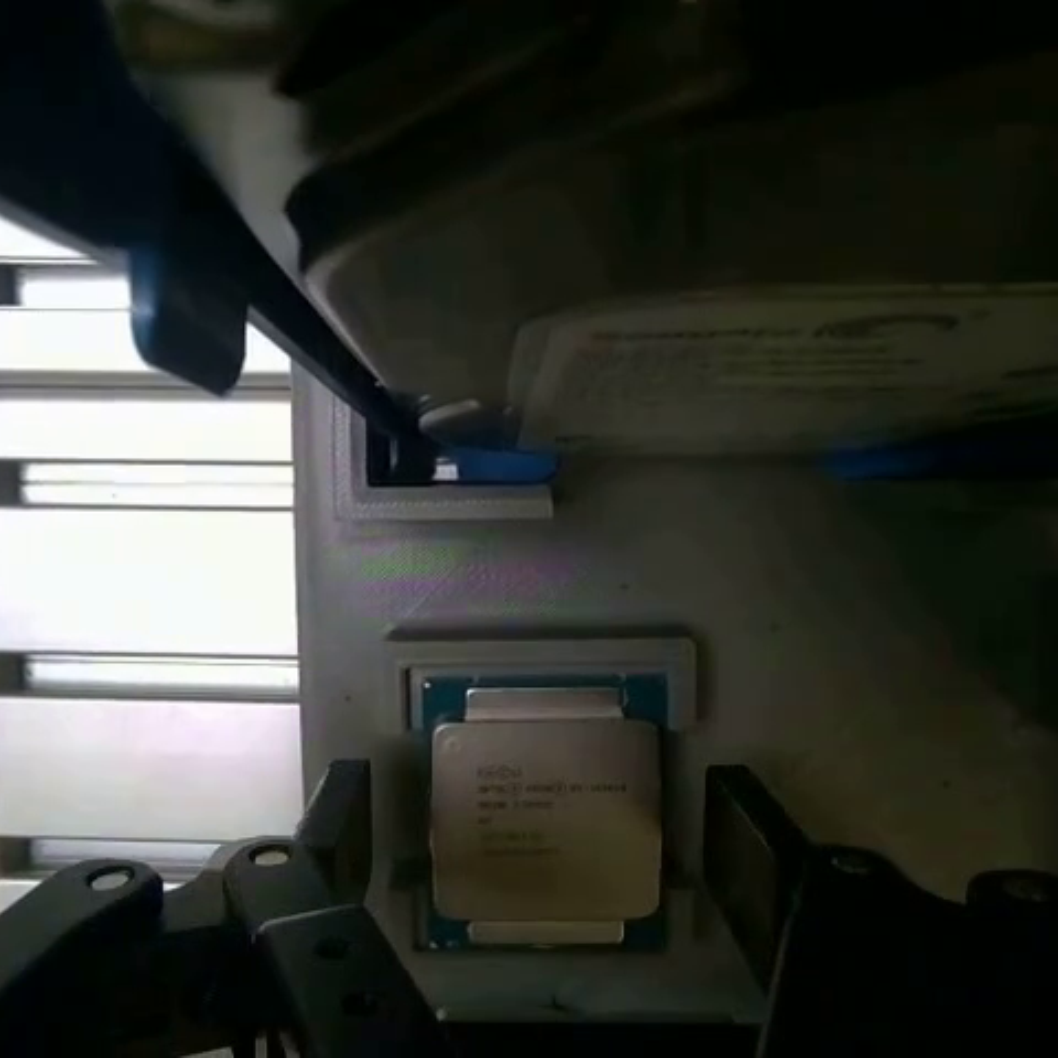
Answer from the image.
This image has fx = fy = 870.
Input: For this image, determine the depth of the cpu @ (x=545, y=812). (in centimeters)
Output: 15.9 centimeters.
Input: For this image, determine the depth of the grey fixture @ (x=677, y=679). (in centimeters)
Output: 15.9 centimeters.
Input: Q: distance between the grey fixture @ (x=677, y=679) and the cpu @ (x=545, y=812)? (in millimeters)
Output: 34 millimeters.
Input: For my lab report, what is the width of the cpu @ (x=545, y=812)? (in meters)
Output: 0.042 meters.
